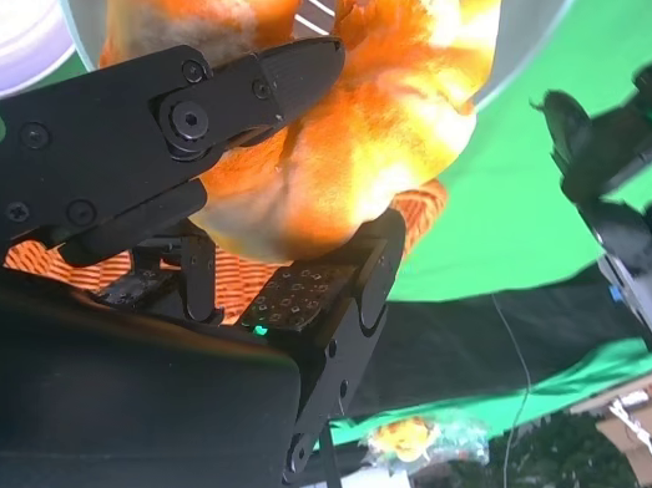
Of point (293, 61) and point (550, 466), the camera is farther from point (550, 466).
From the camera, point (584, 486) is more distant than point (339, 483) by 117.1 inches.
From the viewpoint of this photo, point (575, 400) is 44.1 inches away.
Point (499, 344) lies at roughly 39.6 inches from the camera.
In the real scene, point (575, 400) and point (550, 466) are separated by 128.7 inches, point to point.
Along the camera's viewing axis, point (455, 309) is 40.1 inches out.
The real-world distance between point (293, 61) and point (339, 483) is approximately 31.9 inches.
